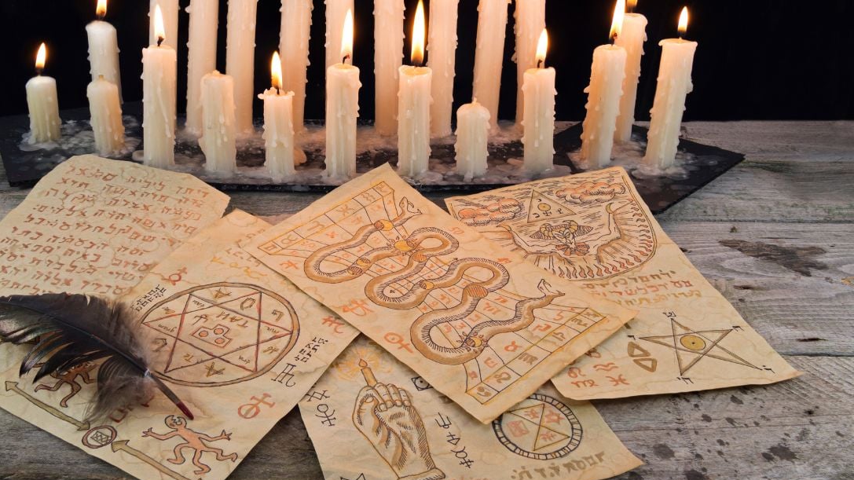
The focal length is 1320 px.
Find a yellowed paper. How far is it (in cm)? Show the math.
Pixel: (437, 293)
Opposite edges: (286, 221), (573, 359)
Apparent span = sqrt((573 - 286)^2 + (359 - 221)^2) = 318 px
True span ≈ 25.5 cm
Depth = focal length * true span / apparent span = 1320 * 25.5 / 318 = 105.8 cm
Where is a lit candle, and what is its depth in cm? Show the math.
Pixel: (342, 110)
Opposite edges: (340, 178), (348, 9)
Apparent span = sqrt((348 - 340)^2 + (178 - 9)^2) = 169 px
True span ≈ 15.9 cm
Depth = focal length * true span / apparent span = 1320 * 15.9 / 169 = 124.2 cm
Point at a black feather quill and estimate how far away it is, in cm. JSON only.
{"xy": [75, 343], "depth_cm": 96.5}
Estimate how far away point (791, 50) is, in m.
1.516
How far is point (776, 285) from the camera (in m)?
1.110
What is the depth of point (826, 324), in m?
1.053
